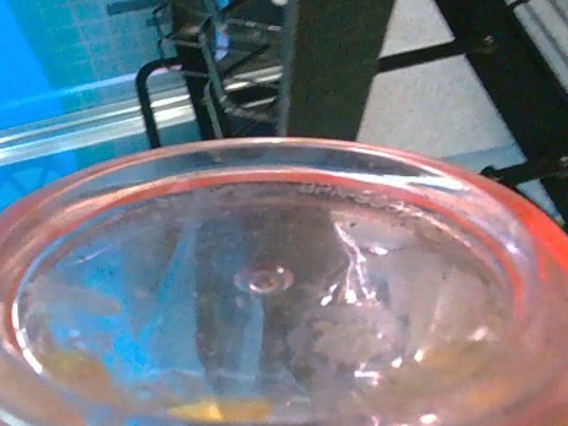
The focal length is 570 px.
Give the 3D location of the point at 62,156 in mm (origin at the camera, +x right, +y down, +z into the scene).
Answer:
(-350, -89, 883)

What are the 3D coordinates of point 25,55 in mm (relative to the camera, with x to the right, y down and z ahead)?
(-337, -205, 723)

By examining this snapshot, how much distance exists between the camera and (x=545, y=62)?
36.5 centimetres

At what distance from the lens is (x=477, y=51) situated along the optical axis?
365mm

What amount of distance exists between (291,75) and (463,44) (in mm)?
299

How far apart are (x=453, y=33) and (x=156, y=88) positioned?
61.9cm

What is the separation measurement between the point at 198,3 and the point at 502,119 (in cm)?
19.5

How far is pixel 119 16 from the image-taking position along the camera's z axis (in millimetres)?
712

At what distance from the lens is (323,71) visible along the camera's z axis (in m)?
0.103

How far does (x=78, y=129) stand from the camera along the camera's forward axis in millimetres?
878

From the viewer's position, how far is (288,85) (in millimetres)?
105

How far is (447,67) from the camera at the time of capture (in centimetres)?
38.5

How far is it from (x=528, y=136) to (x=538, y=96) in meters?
0.032

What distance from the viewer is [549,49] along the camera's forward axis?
36.8 centimetres

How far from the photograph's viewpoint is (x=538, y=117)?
1.140 feet

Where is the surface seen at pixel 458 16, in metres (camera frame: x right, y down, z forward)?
(0.116, -0.130, 0.379)
